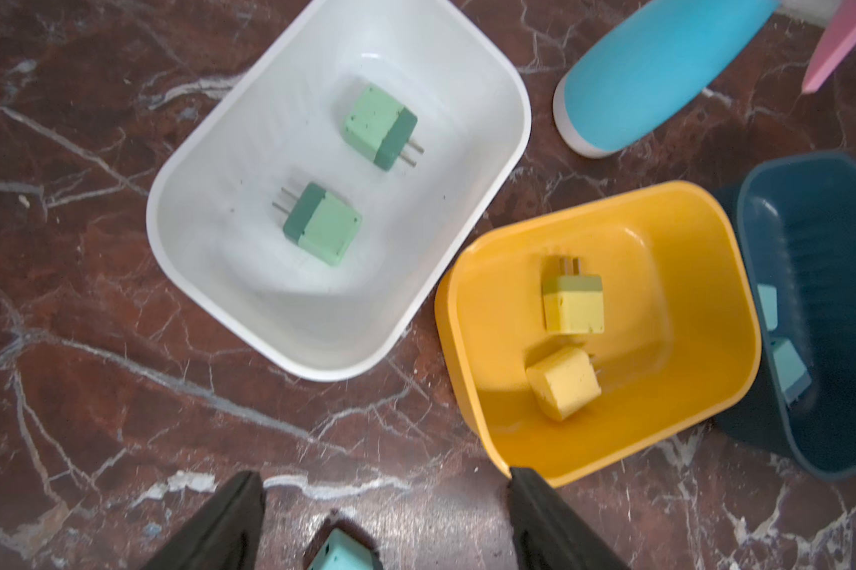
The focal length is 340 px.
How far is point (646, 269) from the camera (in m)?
0.318
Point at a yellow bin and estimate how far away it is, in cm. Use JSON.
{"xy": [674, 353], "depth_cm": 30.9}
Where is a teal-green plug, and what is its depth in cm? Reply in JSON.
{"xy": [381, 122], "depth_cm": 25.1}
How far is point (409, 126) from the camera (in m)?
0.257
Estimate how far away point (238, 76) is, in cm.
26.3
